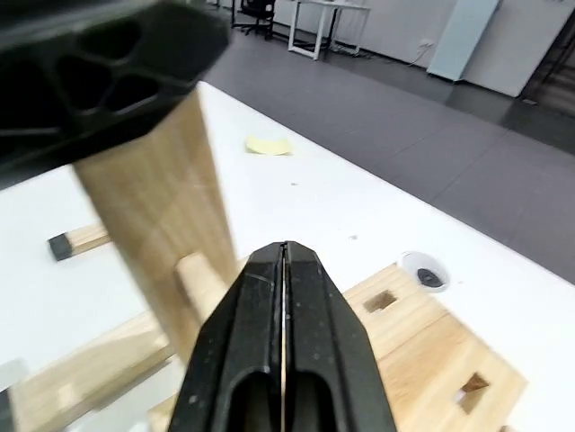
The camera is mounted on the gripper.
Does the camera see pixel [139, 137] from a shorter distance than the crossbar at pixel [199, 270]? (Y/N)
Y

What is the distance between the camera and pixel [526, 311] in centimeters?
~27.4 centimeters

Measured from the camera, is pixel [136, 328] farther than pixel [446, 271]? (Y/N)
N

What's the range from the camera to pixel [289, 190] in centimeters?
~38.3 centimeters

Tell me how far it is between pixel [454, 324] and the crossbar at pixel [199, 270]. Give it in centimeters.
~18.3 centimeters

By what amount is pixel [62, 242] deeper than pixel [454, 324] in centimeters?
~6.5 centimeters

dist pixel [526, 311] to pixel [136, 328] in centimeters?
~35.9 centimeters

